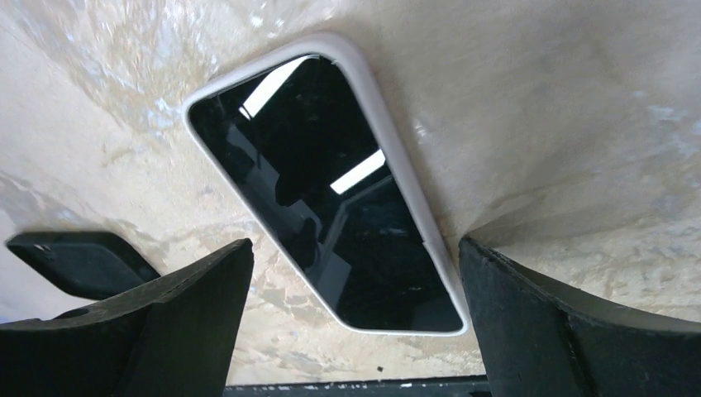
- Relative to my gripper, is the phone at (x=78, y=263) on the left or the right?
= left
- Along the approach direction, how far is the phone at (x=78, y=263) past the fingertips (cm)? A rough figure will do. Digits only.
= 9
